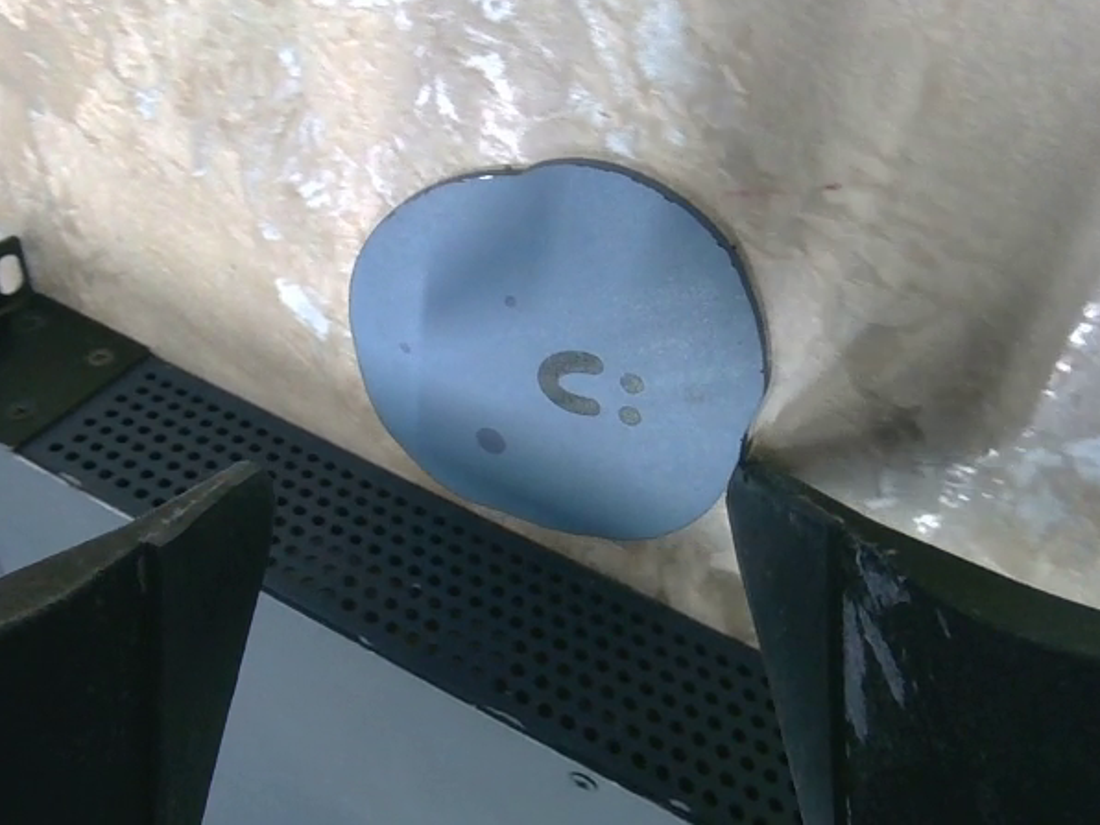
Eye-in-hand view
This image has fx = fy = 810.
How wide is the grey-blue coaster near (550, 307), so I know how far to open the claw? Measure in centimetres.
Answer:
Close to 8.2cm.
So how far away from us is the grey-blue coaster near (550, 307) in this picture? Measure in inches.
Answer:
It's 5.7in away.
